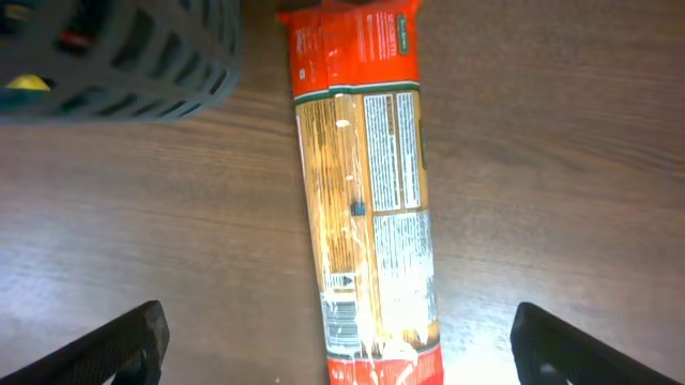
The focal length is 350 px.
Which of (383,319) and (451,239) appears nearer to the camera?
(383,319)

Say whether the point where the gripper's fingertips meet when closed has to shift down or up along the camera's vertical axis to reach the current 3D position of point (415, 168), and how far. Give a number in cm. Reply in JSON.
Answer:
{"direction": "up", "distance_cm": 5.0}

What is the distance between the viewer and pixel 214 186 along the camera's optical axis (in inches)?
10.49

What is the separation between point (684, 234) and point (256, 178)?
313 mm

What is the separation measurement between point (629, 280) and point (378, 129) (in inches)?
8.56

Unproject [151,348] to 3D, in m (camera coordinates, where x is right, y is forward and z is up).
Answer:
(-0.048, 0.087, -0.040)

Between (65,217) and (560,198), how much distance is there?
0.38 meters

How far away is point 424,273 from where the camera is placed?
0.762ft

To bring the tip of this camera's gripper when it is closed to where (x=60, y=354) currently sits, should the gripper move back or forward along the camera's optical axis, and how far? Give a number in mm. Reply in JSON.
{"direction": "back", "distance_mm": 30}

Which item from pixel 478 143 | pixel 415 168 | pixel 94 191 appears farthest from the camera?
pixel 94 191

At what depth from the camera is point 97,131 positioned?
26.9 cm

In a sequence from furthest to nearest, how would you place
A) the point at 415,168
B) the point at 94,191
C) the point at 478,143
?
the point at 94,191 > the point at 478,143 > the point at 415,168

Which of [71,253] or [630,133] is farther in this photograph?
[71,253]

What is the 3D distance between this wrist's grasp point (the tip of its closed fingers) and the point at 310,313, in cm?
18.7

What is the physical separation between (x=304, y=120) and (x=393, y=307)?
139mm

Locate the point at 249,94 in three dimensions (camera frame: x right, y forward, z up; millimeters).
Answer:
(-67, 258, 72)

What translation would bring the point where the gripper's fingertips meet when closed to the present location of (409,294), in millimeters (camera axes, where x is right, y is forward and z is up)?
(47, 138, -34)

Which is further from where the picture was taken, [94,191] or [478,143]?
[94,191]

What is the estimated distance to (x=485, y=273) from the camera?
0.848 ft

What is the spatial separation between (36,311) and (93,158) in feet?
0.46

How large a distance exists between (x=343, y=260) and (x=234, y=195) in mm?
99

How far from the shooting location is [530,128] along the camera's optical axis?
246 mm

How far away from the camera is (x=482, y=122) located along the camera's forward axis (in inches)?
9.78

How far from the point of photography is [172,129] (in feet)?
0.87

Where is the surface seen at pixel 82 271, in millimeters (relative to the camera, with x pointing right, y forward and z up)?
(-209, 281, -65)

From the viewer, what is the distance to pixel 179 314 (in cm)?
27.9

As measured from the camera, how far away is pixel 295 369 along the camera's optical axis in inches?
10.89
